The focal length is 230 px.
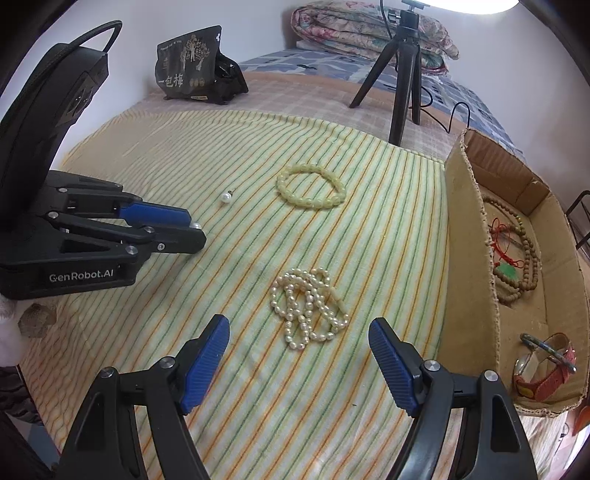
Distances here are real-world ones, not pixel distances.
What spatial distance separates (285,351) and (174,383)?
7.4 centimetres

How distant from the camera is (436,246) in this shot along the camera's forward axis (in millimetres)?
162

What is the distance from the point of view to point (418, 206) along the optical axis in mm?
184

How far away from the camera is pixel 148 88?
14.60 inches

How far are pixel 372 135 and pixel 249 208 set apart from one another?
0.636ft

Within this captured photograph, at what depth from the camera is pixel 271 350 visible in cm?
12.6

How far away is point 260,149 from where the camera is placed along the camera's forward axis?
221mm

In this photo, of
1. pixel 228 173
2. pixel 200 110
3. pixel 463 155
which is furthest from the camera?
pixel 200 110

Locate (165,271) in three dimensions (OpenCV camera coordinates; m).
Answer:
(-0.099, 0.011, 0.150)

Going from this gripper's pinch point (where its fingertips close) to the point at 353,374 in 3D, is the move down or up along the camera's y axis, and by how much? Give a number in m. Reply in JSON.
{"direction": "down", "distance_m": 0.033}

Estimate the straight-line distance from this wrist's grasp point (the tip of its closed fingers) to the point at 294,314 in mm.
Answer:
5

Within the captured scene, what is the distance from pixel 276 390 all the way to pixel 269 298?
5.8cm

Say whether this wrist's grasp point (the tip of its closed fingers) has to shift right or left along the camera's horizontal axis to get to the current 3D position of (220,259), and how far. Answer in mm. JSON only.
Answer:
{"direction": "left", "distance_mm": 55}

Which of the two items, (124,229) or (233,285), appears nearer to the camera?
(124,229)

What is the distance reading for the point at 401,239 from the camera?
16.4cm

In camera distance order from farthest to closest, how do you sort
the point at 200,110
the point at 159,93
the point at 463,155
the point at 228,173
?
the point at 159,93 > the point at 200,110 > the point at 228,173 > the point at 463,155

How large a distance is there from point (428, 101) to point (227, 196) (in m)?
0.59

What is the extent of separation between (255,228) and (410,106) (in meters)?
0.41

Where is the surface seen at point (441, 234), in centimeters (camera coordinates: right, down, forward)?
(12.6, -1.9, 16.9)

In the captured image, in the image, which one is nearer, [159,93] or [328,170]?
[328,170]

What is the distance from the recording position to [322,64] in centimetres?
49.9

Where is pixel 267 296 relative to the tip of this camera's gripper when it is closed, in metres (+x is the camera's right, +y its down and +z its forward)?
(-0.020, -0.012, 0.013)

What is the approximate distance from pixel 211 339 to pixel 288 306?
2.36 inches

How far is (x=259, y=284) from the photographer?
0.15m

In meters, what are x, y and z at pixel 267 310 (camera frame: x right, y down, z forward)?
(-0.018, 0.033, 0.138)

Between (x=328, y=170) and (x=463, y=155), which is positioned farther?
(x=328, y=170)

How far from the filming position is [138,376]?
60 millimetres
